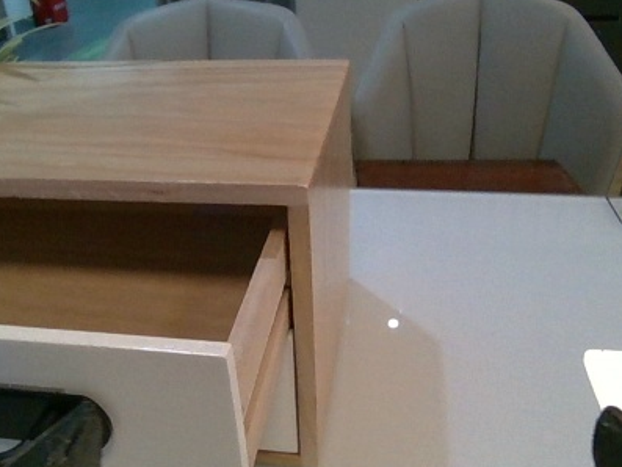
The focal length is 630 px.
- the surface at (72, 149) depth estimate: 37.2 centimeters.
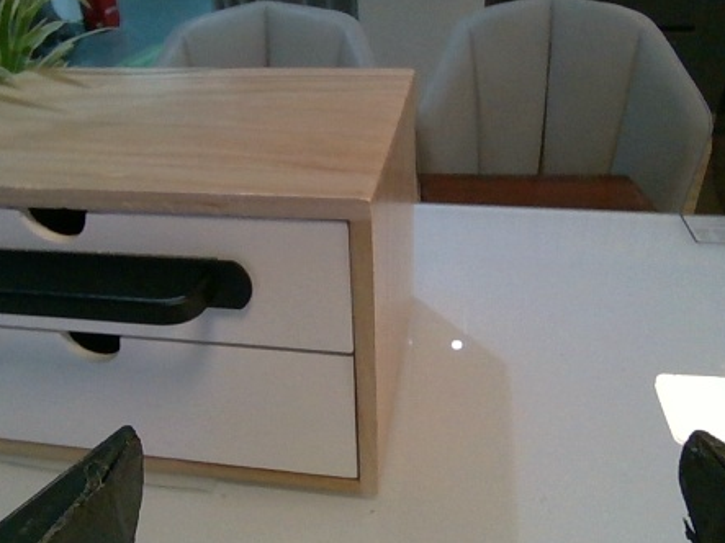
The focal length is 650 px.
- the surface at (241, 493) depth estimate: 42.6 centimeters.
